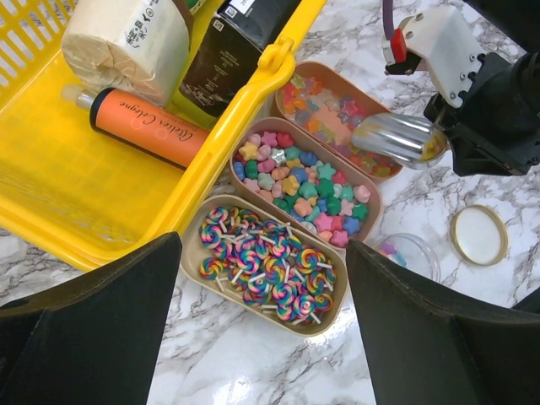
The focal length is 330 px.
Side of the round gold-rimmed lid at 478,234 with respect to the end effector: left or right?
right
Side of the yellow basket at 83,196 with respect to the end effector: left or right?
left
Along the gripper's pointing direction, would the yellow basket at 83,196 lie beyond a 91 millimeters advance?
Yes.
Along the line the hand is pointing, how far ahead of the fingertips does the round gold-rimmed lid at 478,234 lie (millimetres)?
186
